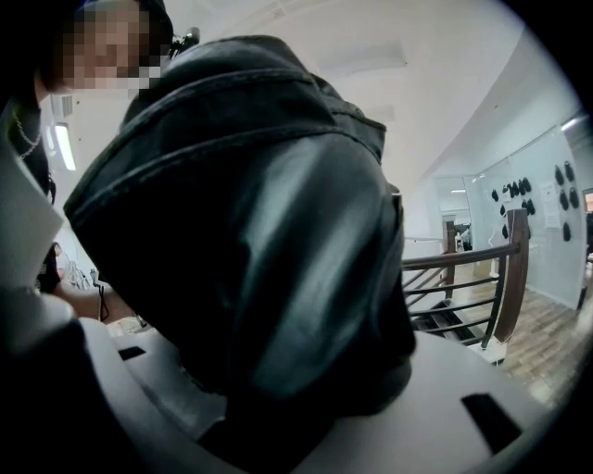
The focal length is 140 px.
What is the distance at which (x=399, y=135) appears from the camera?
7.168 ft

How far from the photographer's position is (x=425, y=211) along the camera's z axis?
2348mm

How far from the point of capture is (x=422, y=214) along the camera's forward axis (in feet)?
8.358
